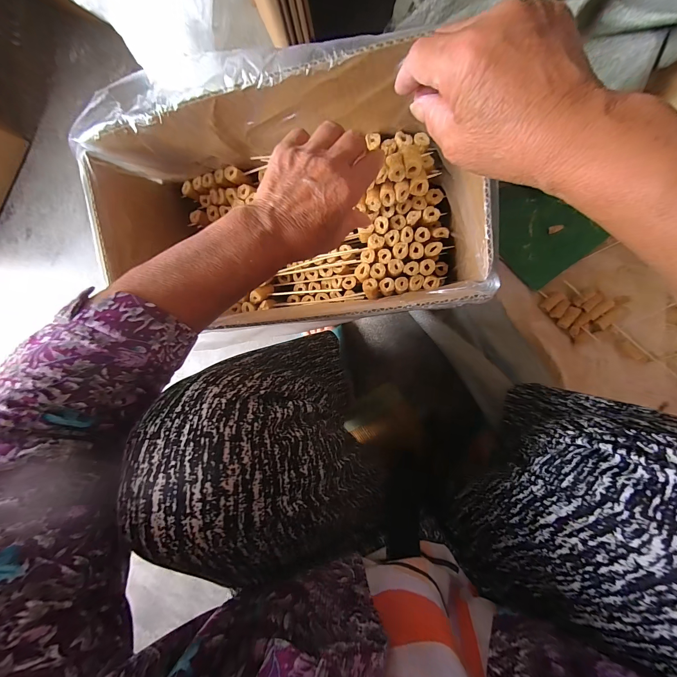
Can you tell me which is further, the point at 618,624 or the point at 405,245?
the point at 405,245

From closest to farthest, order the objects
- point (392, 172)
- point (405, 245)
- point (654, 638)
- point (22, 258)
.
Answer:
point (654, 638), point (392, 172), point (405, 245), point (22, 258)

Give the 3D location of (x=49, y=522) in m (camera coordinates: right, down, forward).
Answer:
(-0.144, 0.091, 0.146)

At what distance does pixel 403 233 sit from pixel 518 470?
278 mm

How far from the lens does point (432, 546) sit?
282 mm

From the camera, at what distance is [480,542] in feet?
0.88

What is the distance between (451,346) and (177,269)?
43.3 centimetres

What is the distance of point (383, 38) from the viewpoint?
0.23 m

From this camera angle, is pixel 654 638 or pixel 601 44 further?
pixel 601 44

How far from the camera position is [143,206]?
14.45 inches

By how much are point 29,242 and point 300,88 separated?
923mm

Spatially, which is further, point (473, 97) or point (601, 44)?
point (601, 44)

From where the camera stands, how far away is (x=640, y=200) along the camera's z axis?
14.0cm

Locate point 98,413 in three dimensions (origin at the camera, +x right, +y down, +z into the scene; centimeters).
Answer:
(-15.1, 4.7, 18.4)

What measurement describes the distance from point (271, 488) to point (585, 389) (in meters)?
0.58

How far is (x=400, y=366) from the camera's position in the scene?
1.952 ft

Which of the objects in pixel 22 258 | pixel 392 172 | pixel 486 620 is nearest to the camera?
pixel 486 620

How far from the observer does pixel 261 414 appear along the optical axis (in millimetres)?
193

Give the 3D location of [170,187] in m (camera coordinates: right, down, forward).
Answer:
(-0.233, -0.209, 0.408)

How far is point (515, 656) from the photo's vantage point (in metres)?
0.18

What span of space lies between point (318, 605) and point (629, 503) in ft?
0.65

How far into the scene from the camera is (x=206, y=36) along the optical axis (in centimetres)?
26.9
